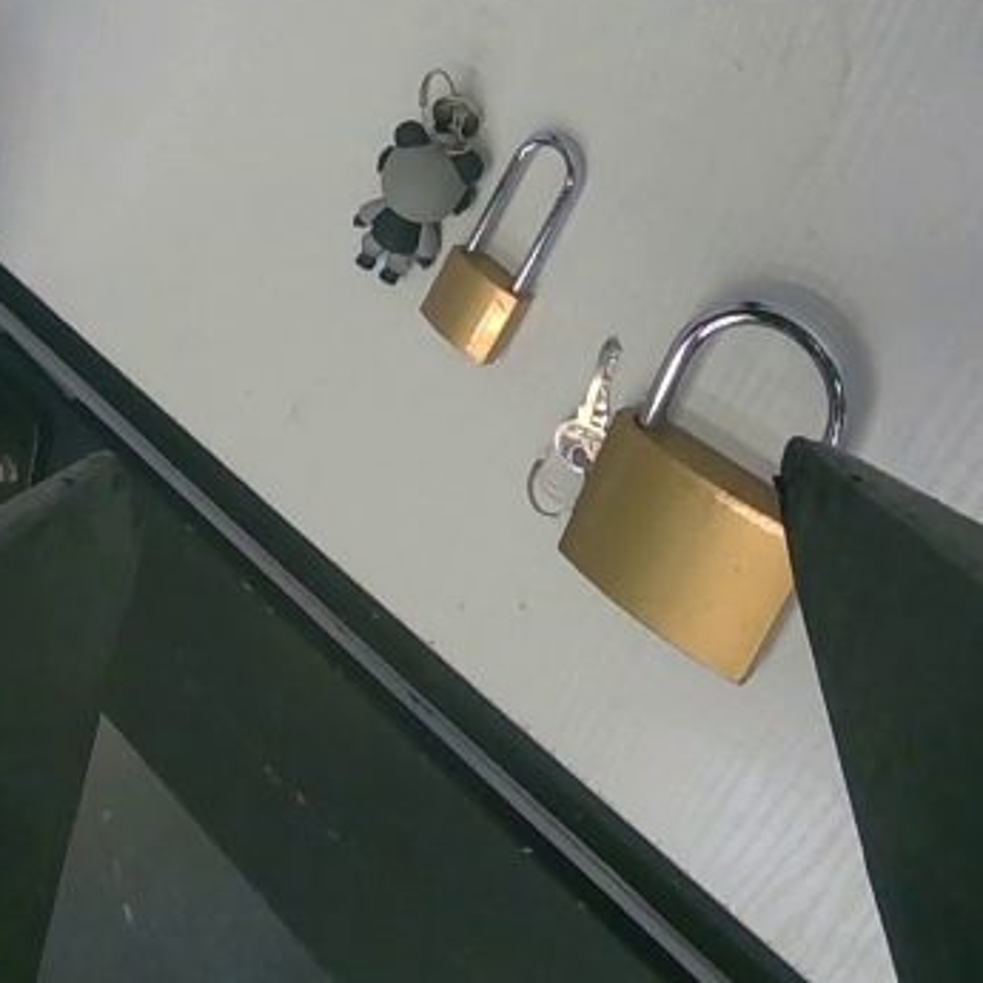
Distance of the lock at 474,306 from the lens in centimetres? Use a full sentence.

The z-distance from the camera to the lock at 474,306 is 34.4cm.

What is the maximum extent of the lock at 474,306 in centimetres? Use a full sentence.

From one end to the other, the lock at 474,306 is roughly 7.2cm.

